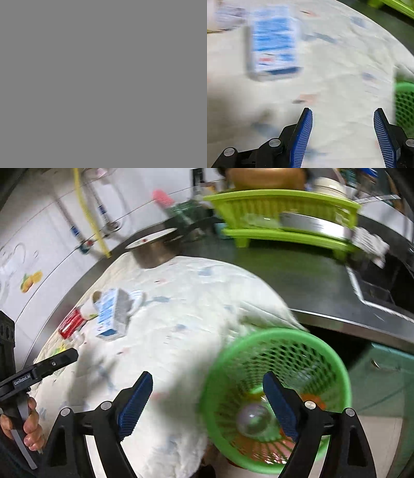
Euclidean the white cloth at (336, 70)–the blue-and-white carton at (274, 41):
118 mm
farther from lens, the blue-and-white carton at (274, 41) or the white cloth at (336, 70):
the white cloth
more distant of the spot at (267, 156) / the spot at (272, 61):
the spot at (272, 61)
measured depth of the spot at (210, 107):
196 mm
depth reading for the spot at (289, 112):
217 mm
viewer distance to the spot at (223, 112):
197 mm
